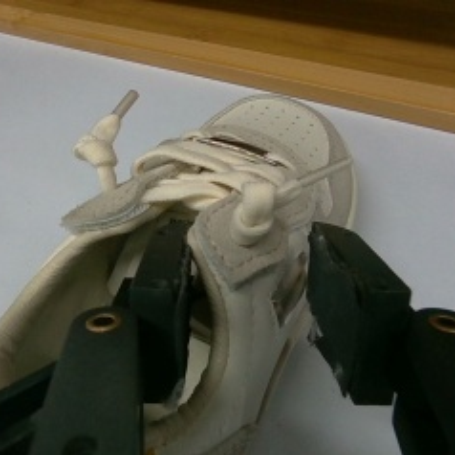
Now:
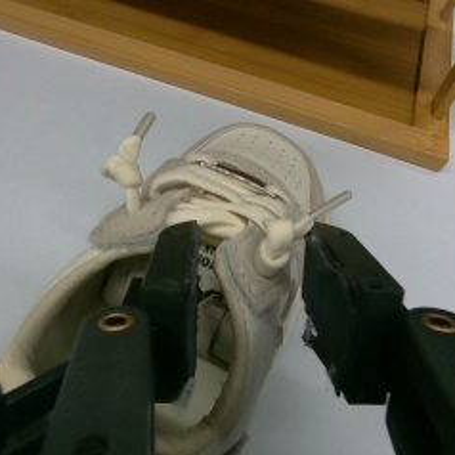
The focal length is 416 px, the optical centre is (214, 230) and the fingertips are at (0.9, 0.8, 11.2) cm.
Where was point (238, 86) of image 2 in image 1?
[405, 98]
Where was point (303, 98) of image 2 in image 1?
out of view
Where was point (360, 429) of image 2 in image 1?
out of view
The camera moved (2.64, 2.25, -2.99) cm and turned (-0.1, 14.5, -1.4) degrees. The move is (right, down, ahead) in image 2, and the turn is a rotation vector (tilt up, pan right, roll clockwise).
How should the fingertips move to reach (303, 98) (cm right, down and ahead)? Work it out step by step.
In image 1: out of view, so can't triangulate
Depth by eye ≈ 23.8 cm
Right of the camera = (x − centre x) × depth ÷ focal length = (303 − 214) × 23.8 ÷ 416 = 5.1 cm
Down from the camera = (y − centre y) × depth ÷ focal length = (98 − 230) × 23.8 ÷ 416 = -7.6 cm
Offset = (right, down, depth) − fingertips = (5.1, -7.6, 23.8) − (0.9, 0.8, 11.2) = (4.2, -8.4, 12.6) cm
If I closed now, would that point be between the fingertips? no
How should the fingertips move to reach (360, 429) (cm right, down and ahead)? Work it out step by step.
In image 1: out of view, so can't triangulate
Depth by eye ≈ 14.3 cm
Right of the camera = (x − centre x) × depth ÷ focal length = (360 − 214) × 14.3 ÷ 416 = 5.0 cm
Down from the camera = (y − centre y) × depth ÷ focal length = (429 − 230) × 14.3 ÷ 416 = 6.8 cm
Offset = (right, down, depth) − fingertips = (5.0, 6.8, 14.3) − (0.9, 0.8, 11.2) = (4.1, 6.0, 3.1) cm
If I closed now, would that point be between the fingertips? no
